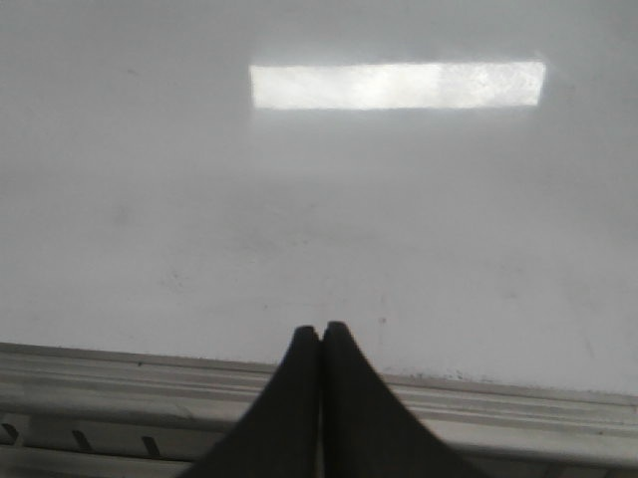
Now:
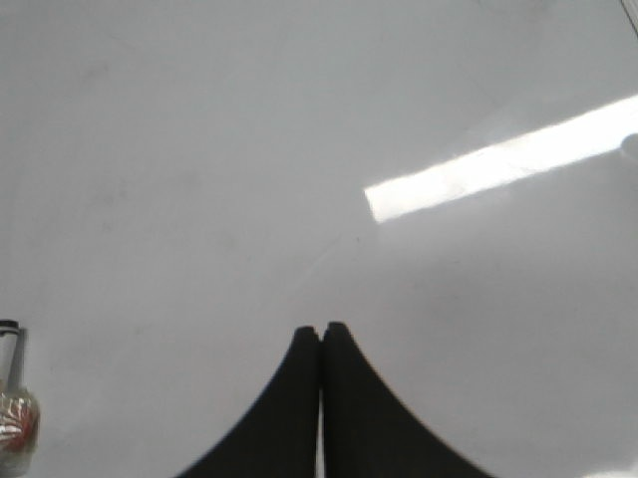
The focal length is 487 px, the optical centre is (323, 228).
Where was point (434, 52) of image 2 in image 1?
out of view
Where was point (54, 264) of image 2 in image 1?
out of view
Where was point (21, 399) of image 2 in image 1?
out of view
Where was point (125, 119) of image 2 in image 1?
out of view
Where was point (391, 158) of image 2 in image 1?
out of view
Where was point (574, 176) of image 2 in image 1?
out of view
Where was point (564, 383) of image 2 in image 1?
[440, 189]
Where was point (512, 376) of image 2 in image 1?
[381, 168]
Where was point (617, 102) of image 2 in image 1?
out of view
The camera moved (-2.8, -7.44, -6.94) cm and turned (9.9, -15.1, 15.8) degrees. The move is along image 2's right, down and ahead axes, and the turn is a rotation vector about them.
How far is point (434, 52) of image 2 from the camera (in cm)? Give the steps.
Match in image 1: out of view, so can't triangulate
Depth ≈ 29.4 cm
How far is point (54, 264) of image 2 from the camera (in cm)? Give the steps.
Match in image 1: out of view, so can't triangulate
Depth ≈ 35.2 cm
